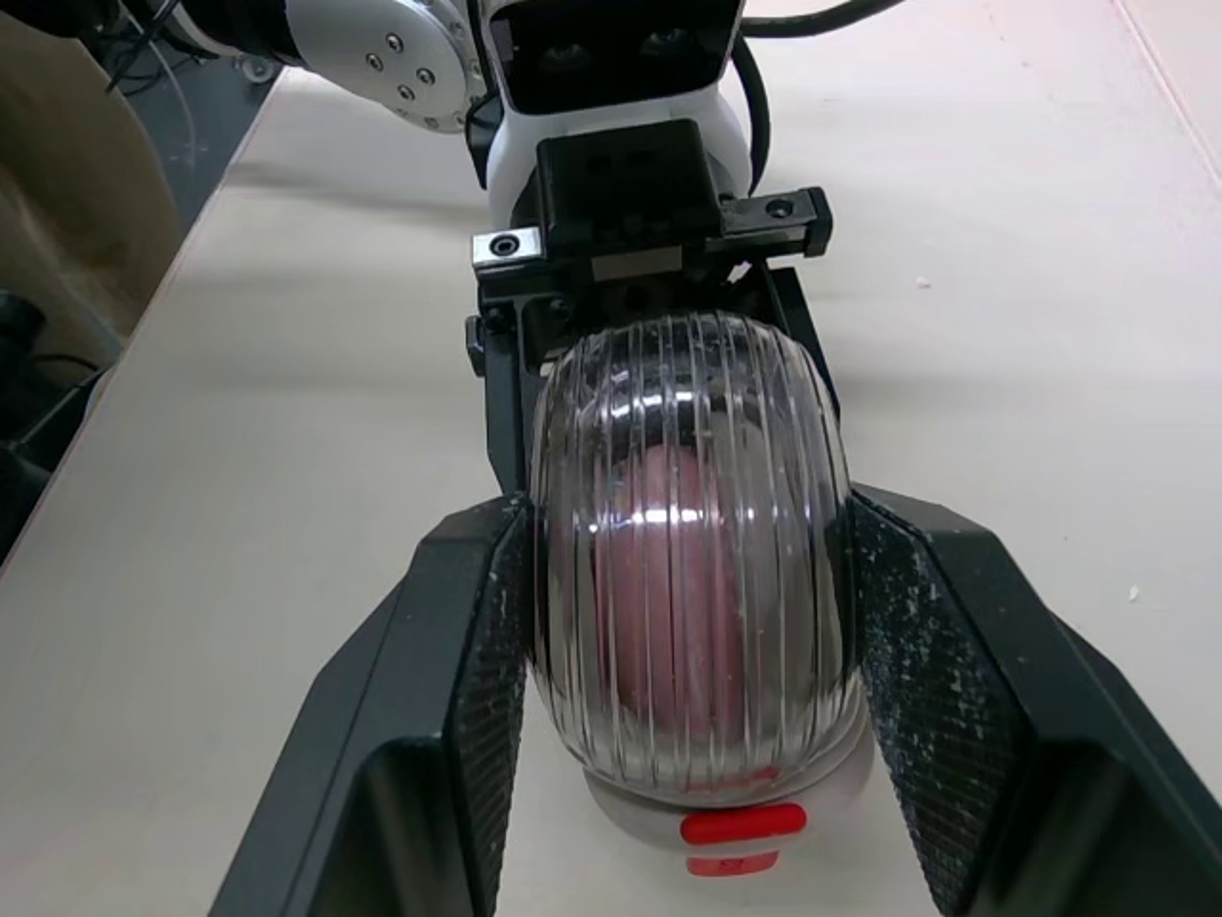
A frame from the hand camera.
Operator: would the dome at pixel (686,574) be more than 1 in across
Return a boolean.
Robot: True
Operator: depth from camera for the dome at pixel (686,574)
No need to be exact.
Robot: I'd say 4 in.
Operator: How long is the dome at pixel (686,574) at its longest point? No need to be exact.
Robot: I make the dome at pixel (686,574) about 3 in.
